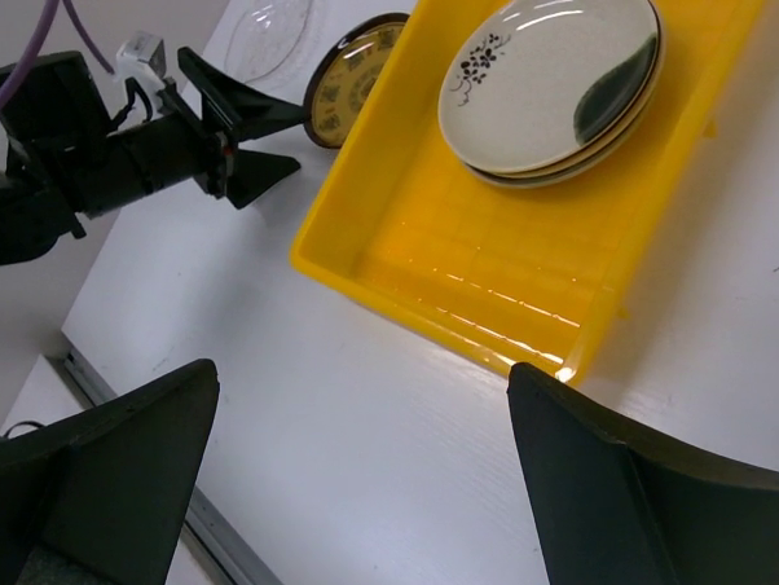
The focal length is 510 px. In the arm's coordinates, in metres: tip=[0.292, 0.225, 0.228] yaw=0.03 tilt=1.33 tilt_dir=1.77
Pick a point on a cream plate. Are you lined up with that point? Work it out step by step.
Cream plate: pixel (551, 70)
Spot straight below the gripper: (563, 452)
Offset right in the picture ≈ 0.038 m (as if seen from straight overhead; perspective puts the point's pixel left of the landing spot)
Offset up in the picture ≈ 0.256 m
Picture right, in the arm's axes = (cos(yaw), sin(yaw)) = (cos(0.03), sin(0.03)) = (1.000, 0.030)
Picture up, in the arm's axes = (-sin(yaw), cos(yaw)) = (-0.030, 1.000)
Move = offset right · picture right + offset up · picture up = 0.038 · (1.000, 0.030) + 0.256 · (-0.030, 1.000) = (0.030, 0.257) m
New position = tip + move = (0.292, 0.225) + (0.030, 0.257) = (0.322, 0.482) m
Length of the move = √(0.030² + 0.257²) = 0.259 m
Lined up (within 0.02 m)? 0.259 ≥ 0.02, so no
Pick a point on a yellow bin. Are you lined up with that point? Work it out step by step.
Yellow bin: pixel (507, 277)
Spot straight below the gripper: (563, 452)
Offset right in the picture ≈ -0.021 m
Offset up in the picture ≈ 0.122 m
Picture right, in the arm's axes = (cos(yaw), sin(yaw)) = (cos(0.03), sin(0.03)) = (1.000, 0.030)
Picture up, in the arm's axes = (-sin(yaw), cos(yaw)) = (-0.030, 1.000)
Move = offset right · picture right + offset up · picture up = -0.021 · (1.000, 0.030) + 0.122 · (-0.030, 1.000) = (-0.025, 0.121) m
New position = tip + move = (0.292, 0.225) + (-0.025, 0.121) = (0.267, 0.346) m
Length of the move = √((-0.025)² + 0.121²) = 0.124 m
Lined up (within 0.02 m)? 0.124 ≥ 0.02, so no
